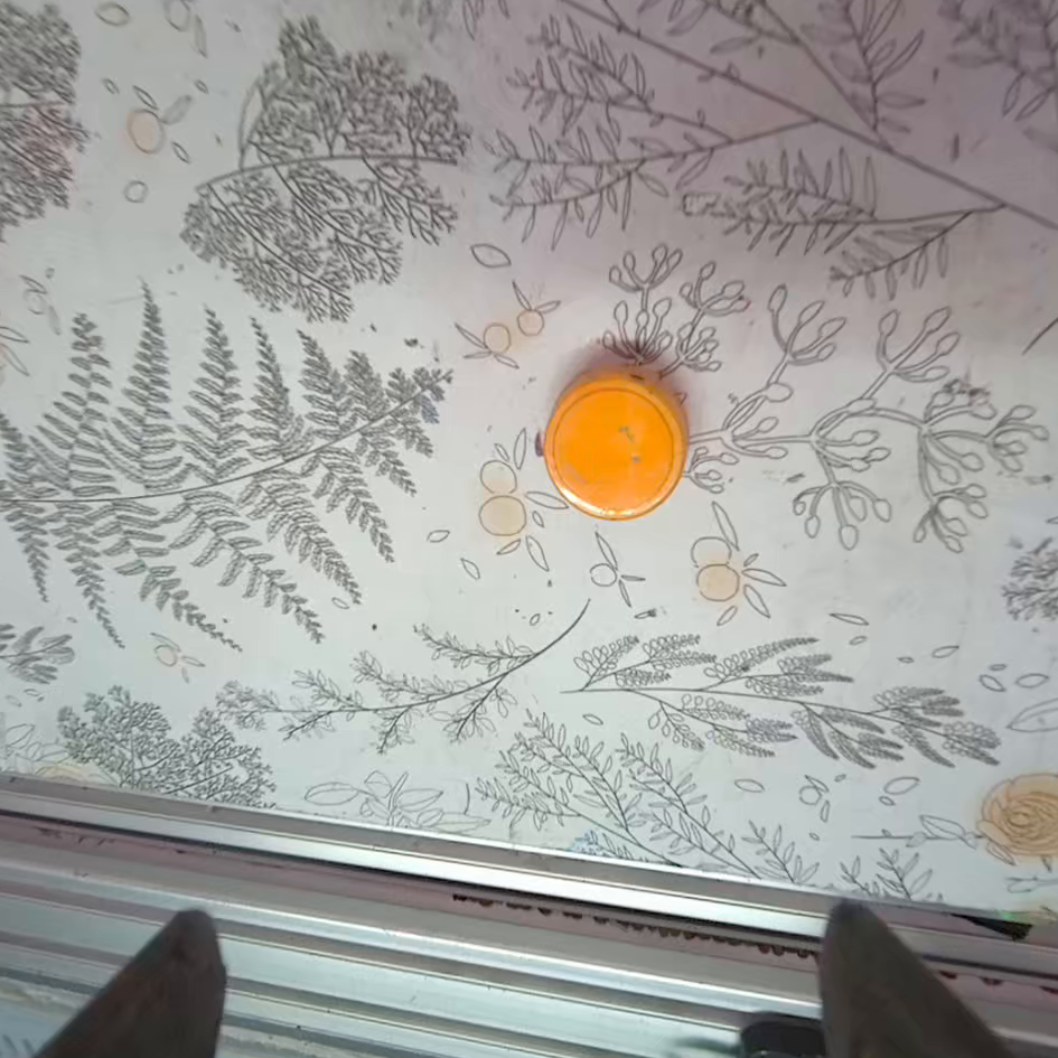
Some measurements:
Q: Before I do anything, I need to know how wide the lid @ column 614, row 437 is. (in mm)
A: About 35 millimetres.
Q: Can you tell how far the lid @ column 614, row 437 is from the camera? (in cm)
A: The depth is 18.9 centimetres.
